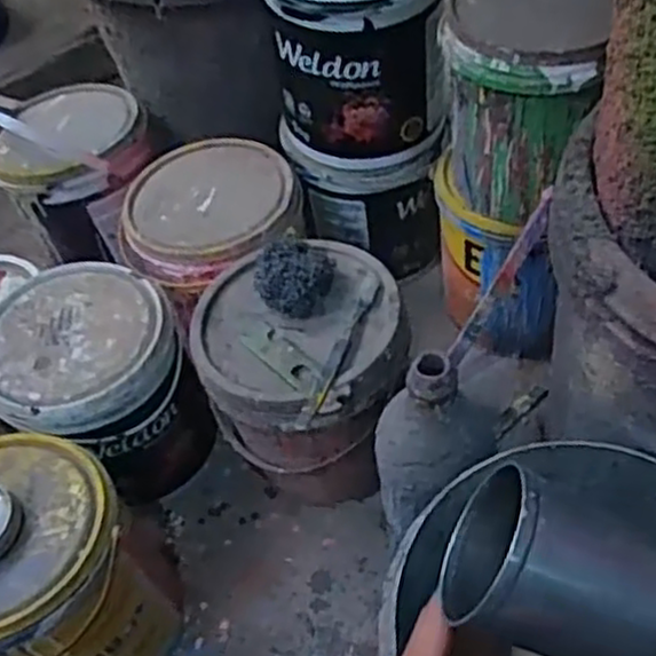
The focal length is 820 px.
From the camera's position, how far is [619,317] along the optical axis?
0.508 m

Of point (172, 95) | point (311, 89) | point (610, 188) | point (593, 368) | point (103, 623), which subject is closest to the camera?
point (610, 188)

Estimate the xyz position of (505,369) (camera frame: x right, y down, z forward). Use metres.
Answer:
(0.205, 0.048, 0.927)

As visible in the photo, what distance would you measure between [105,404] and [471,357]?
1.327 feet

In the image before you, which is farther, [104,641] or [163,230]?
[163,230]

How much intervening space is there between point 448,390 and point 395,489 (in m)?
0.105

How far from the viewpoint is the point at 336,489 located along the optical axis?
0.855 metres

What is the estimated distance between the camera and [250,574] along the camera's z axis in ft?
2.697

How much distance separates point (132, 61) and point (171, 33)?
0.255 ft

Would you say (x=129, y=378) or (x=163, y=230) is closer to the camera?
(x=129, y=378)

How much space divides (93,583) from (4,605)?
0.202 feet

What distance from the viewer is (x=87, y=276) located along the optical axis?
849 mm

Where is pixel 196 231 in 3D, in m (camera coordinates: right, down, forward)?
(-0.131, -0.095, 0.868)

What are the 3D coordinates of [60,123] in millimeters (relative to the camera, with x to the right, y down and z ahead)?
(-301, -229, 1005)

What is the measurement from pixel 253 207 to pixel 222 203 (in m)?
0.033

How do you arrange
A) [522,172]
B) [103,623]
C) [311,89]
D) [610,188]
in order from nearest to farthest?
[610,188]
[103,623]
[522,172]
[311,89]

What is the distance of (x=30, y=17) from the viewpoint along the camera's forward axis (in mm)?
1534

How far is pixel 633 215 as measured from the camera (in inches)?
19.02

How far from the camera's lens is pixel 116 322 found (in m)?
0.805

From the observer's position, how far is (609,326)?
0.521 metres

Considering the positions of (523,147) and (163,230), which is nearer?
(523,147)

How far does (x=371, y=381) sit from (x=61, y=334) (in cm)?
30.1

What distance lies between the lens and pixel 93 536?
0.642 m
